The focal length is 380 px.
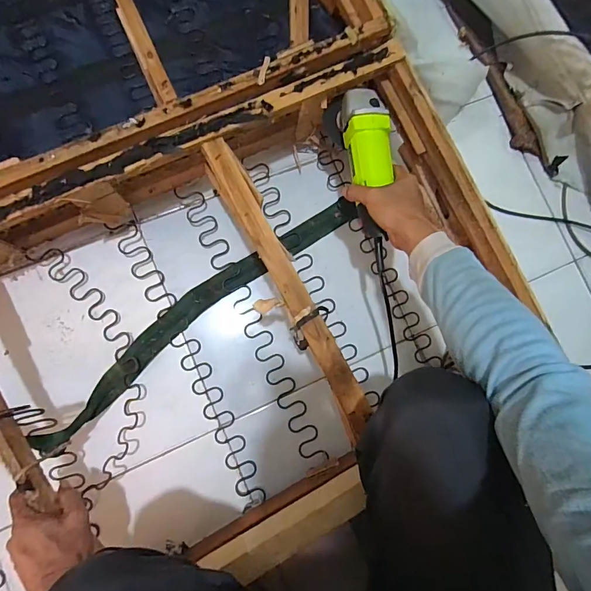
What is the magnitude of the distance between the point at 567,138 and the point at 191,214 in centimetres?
79.5

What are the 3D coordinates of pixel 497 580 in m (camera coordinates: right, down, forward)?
(0.186, 0.263, 0.351)

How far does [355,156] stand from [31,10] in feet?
2.430

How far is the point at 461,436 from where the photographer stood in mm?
371

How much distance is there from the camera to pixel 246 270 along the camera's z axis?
2.322 ft

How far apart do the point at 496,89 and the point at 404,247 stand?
55.1 centimetres

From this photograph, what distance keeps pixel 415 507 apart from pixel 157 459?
1.517 feet

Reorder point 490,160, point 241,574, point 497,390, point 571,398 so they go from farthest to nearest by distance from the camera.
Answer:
point 490,160 → point 241,574 → point 497,390 → point 571,398

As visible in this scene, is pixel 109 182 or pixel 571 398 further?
pixel 109 182

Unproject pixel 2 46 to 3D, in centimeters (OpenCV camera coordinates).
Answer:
(-55.1, -46.9, 71.7)

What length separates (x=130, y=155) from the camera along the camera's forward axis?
1.786 ft

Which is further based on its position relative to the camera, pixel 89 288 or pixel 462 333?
pixel 89 288

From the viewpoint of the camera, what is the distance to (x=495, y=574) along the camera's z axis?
0.352m

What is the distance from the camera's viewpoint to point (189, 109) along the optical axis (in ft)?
1.873

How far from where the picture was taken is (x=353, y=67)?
0.607 meters

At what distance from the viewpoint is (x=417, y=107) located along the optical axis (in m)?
0.628

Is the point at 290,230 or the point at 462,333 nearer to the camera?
the point at 462,333

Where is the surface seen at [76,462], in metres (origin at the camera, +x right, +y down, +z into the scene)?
(-0.363, 0.278, 0.632)

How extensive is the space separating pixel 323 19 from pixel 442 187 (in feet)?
1.330

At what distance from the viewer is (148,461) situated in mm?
658

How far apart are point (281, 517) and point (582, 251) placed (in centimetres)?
78.5

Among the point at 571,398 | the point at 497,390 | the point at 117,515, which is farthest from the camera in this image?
the point at 117,515

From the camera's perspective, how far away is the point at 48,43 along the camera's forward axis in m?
0.719
